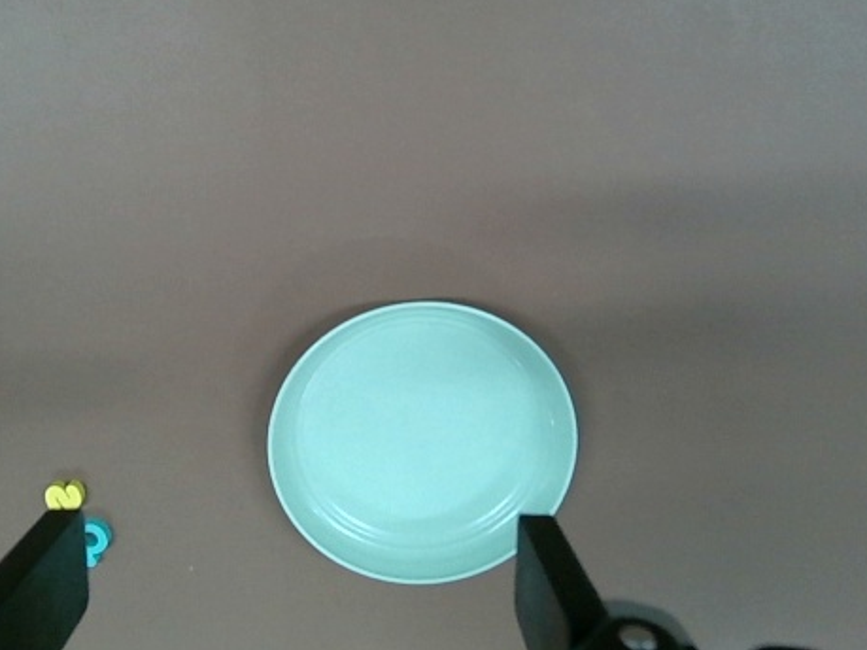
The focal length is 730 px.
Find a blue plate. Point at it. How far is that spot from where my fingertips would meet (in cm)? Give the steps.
Where the fingertips would meet: pixel (307, 530), depth ≈ 16.4 cm
Blue plate: pixel (424, 429), depth ≈ 48.7 cm
Ahead = object depth − fingertip depth = 48.7 − 16.4 = 32.3 cm
Right of the fingertips ≈ 5.6 cm
Down from the fingertips ≈ 5.1 cm
Distance = √(ahead² + right² + down²) = √(32.3² + 5.6² + 5.1²) = 33.2 cm
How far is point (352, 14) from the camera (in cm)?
43.3
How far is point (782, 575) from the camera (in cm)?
51.7
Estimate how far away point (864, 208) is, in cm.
45.8
